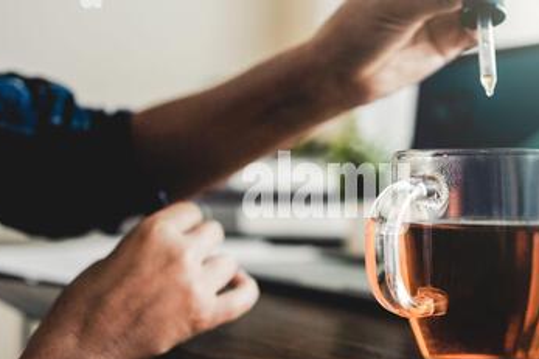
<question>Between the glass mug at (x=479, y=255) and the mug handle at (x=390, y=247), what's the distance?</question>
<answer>0.040 m</answer>
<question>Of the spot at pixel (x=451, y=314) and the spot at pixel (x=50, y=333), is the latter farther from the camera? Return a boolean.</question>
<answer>true</answer>
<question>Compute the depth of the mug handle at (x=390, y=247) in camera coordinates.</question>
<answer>0.489 m</answer>
